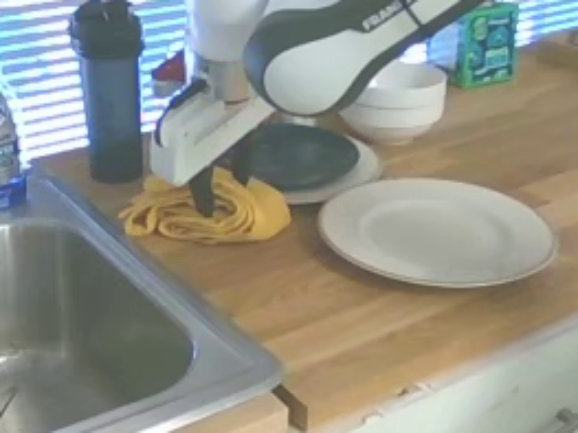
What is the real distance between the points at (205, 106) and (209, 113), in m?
0.009
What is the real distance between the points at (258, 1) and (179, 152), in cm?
16.3
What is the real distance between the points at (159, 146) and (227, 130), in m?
0.083
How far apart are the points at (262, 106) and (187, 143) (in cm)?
12.3
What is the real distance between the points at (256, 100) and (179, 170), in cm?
12.1
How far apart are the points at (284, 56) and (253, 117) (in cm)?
23.4
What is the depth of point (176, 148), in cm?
83.4
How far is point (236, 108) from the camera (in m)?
0.887
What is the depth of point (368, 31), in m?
0.662
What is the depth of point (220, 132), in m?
0.881
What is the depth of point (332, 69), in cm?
68.2
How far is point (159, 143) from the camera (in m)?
0.847
